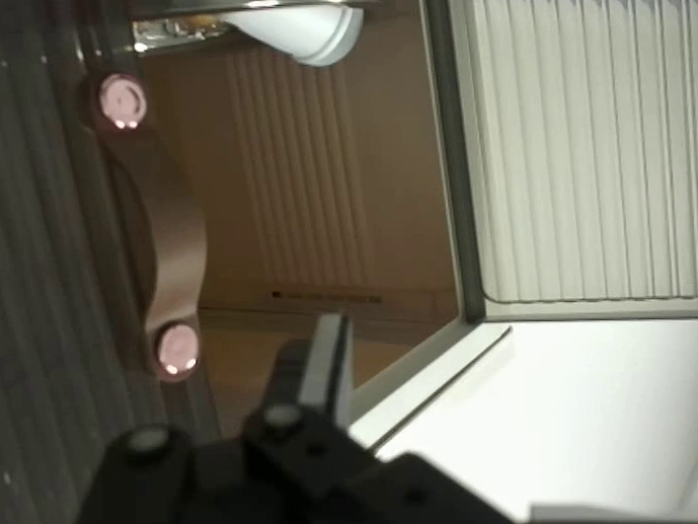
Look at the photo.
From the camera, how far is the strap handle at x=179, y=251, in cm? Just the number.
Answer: 23.1
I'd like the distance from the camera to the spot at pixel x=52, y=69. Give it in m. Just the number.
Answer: 0.228
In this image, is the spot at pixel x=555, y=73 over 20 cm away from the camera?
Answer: Yep
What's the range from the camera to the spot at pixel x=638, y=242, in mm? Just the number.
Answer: 363
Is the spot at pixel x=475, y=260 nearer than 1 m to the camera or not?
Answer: Yep
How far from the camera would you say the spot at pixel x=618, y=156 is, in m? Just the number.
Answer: 0.358
